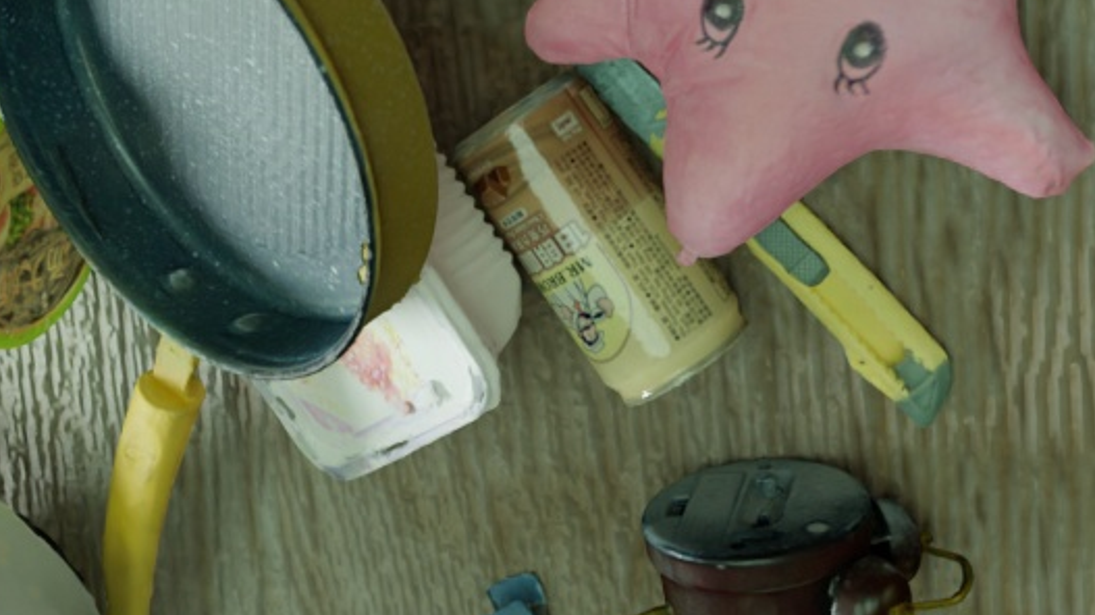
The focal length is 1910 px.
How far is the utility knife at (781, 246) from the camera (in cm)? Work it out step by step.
Edge pixels: (618, 60), (943, 404)
Physical size across the line of sight ≈ 17.5 cm
Size in pixels = √((943 − 618)² + (404 − 60)²) = 473 px
Depth = focal length × physical size ÷ size in pixels = 1910 × 17.5 ÷ 473 = 70.7 cm
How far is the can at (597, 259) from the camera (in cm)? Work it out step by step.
Edge pixels: (509, 108), (694, 377)
Physical size across the line of sight ≈ 12.1 cm
Size in pixels = √((694 − 509)² + (377 − 108)²) = 326 px
Depth = focal length × physical size ÷ size in pixels = 1910 × 12.1 ÷ 326 = 70.9 cm
